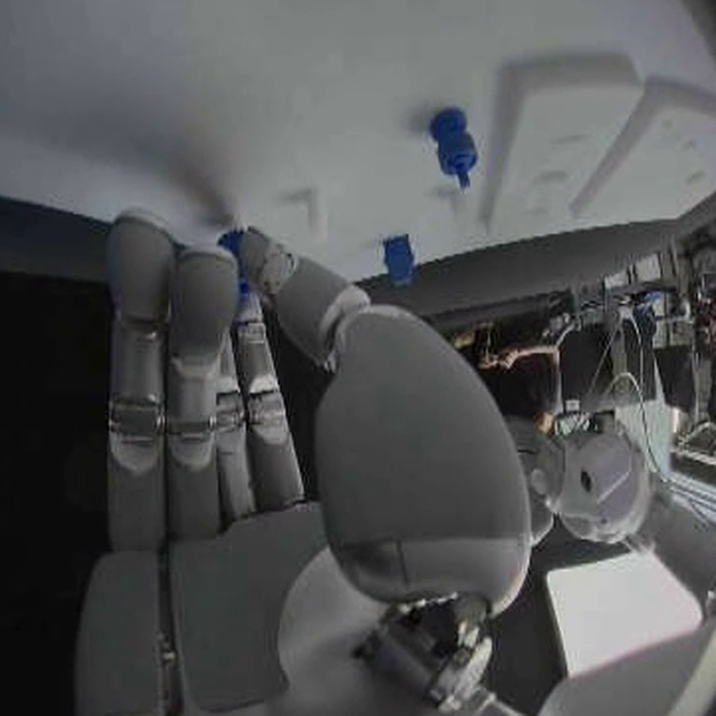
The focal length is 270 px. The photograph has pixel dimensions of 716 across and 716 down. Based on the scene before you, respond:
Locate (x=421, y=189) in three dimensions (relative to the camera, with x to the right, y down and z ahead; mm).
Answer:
(34, -67, 124)

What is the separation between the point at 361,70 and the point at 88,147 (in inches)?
3.47

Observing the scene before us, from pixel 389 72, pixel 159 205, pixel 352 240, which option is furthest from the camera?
pixel 352 240

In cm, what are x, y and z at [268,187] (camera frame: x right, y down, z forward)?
(-3.6, -5.9, 10.1)

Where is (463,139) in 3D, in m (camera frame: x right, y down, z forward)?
(0.039, -0.058, 0.078)

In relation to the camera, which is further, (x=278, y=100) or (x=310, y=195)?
(x=310, y=195)

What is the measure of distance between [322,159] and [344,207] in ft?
0.124

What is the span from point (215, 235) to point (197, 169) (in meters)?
0.050

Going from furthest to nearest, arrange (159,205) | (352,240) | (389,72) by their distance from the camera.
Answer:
(352,240) > (159,205) > (389,72)

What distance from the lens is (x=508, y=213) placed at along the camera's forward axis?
5.67 inches

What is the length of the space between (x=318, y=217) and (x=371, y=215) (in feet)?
0.134

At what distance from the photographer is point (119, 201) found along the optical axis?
7.3cm

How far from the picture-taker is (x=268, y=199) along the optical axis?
0.108 m

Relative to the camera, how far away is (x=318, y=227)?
4.46 inches

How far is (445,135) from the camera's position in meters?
0.079

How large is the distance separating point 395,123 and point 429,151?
2.3 cm

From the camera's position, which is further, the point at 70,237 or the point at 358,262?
the point at 358,262

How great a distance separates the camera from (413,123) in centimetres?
8.2

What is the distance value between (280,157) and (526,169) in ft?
0.352

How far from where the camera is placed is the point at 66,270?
10.0cm

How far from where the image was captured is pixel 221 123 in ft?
0.207

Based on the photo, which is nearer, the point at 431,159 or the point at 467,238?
the point at 431,159

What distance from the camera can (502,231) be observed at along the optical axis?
6.95 inches
